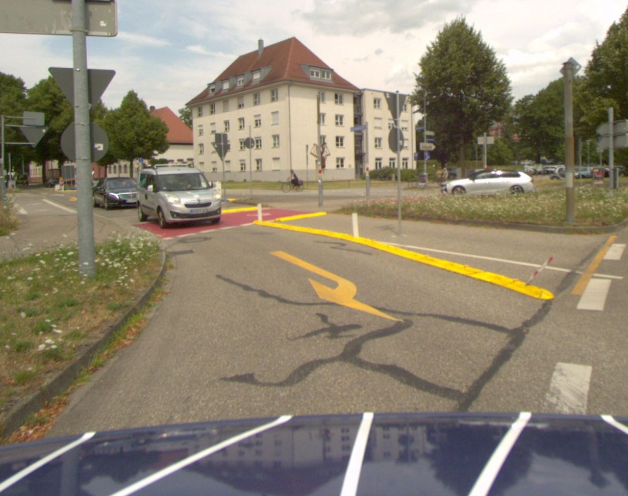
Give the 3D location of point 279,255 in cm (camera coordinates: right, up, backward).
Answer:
(-63, -11, -975)

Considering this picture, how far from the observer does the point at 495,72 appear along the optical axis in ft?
93.6

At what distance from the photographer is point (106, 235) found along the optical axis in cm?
1431

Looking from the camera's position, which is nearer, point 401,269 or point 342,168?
point 401,269

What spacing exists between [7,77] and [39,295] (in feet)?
277

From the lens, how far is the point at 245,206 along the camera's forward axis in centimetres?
2217

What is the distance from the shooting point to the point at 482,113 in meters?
30.1

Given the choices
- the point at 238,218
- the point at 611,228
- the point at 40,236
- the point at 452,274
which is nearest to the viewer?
the point at 452,274

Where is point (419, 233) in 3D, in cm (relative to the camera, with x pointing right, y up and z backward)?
(290, 40, -1232)

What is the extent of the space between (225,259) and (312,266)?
7.07 feet

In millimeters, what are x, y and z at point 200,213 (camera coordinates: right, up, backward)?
(-3196, 1056, -14041)

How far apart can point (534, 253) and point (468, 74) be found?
2289 centimetres

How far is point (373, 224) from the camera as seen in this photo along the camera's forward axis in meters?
13.4

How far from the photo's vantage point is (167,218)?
547 inches

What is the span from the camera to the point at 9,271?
869 cm

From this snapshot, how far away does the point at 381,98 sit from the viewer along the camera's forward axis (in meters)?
61.3

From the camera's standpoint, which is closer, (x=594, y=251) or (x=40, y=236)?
(x=594, y=251)

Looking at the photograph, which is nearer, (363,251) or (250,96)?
(363,251)

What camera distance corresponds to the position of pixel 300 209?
19835 millimetres

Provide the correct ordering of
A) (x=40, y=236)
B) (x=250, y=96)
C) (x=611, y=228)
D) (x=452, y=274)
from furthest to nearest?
(x=250, y=96) > (x=40, y=236) > (x=611, y=228) > (x=452, y=274)

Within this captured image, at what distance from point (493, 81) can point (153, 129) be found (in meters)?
40.1

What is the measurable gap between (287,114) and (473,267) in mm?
47385

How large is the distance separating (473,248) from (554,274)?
2.65 metres
